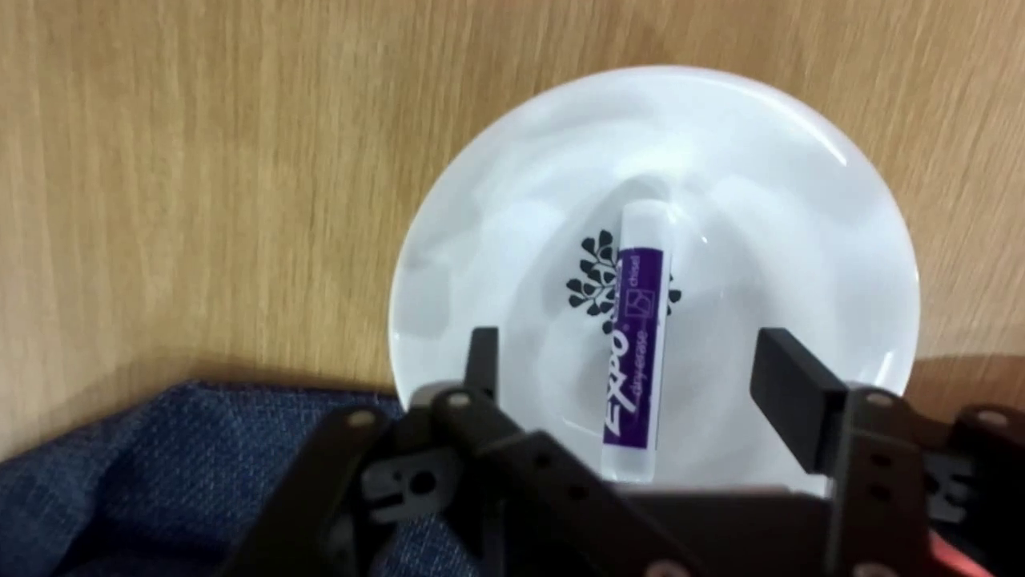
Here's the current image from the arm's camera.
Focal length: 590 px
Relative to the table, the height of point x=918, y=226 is 0mm.
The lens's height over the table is 217mm.
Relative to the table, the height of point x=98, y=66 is 0mm.
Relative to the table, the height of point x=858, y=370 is 53mm.
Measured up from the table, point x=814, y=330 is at 38mm.
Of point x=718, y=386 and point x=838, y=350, point x=718, y=386 is lower.
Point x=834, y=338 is 44mm above the table.
